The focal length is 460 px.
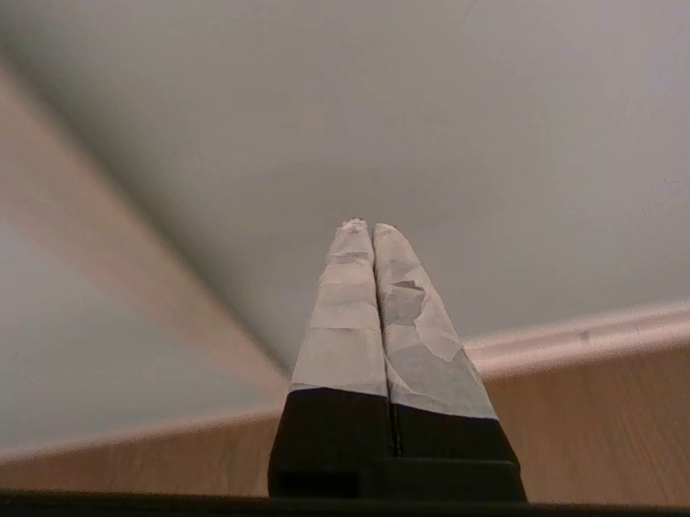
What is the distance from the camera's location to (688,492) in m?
0.740

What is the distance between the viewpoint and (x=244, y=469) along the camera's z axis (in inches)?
29.15

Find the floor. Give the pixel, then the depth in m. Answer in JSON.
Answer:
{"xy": [653, 416], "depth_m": 0.789}

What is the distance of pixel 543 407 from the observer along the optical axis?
79.4 centimetres

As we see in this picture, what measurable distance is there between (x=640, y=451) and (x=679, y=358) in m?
0.185

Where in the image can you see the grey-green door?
[439,129]

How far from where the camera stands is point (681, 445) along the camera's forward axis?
77.0cm

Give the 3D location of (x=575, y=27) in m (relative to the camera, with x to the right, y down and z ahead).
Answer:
(0.109, -0.110, 0.224)

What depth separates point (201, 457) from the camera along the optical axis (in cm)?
74.8

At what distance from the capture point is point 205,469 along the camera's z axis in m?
0.740

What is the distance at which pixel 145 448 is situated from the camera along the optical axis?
2.460 ft

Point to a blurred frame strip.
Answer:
[79,215]

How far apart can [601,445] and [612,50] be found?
741mm

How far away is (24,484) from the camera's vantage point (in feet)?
2.398

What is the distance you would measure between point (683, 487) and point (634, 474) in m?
0.072

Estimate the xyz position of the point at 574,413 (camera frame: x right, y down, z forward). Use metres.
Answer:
(0.384, 0.261, 0.790)
